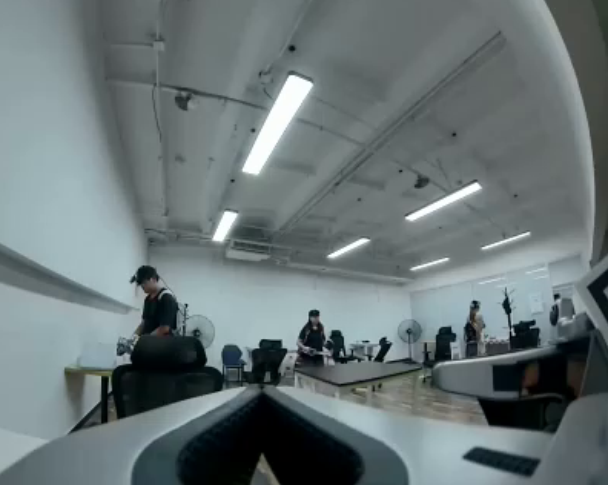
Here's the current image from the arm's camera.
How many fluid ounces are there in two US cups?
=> 16 fluid ounces.
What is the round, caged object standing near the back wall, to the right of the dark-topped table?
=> It is an electric fan.
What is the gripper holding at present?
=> Nothing.
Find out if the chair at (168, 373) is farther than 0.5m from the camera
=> yes
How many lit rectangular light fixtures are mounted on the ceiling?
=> There are five lit light fixtures on the ceiling.
